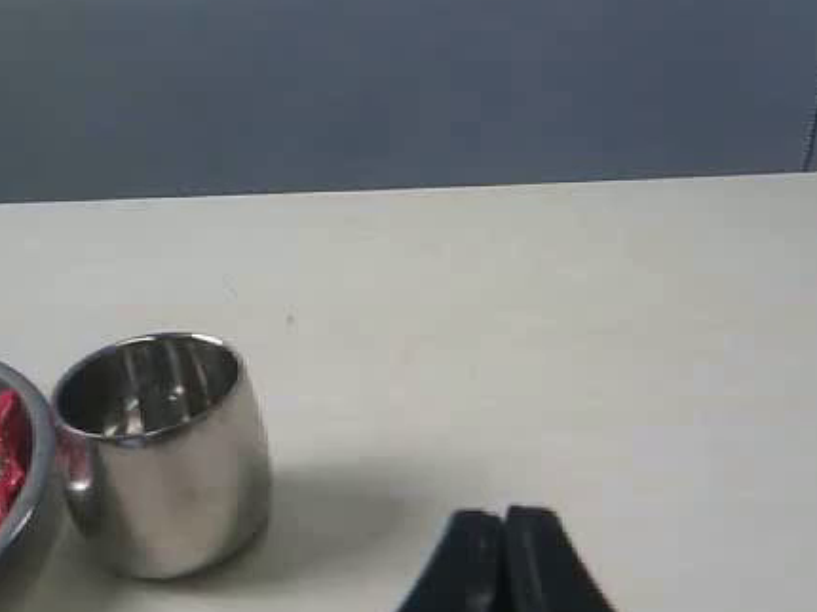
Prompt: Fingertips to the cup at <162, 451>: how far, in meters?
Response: 0.236

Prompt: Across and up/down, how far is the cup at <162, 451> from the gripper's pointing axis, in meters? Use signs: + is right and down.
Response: [-0.116, 0.082]

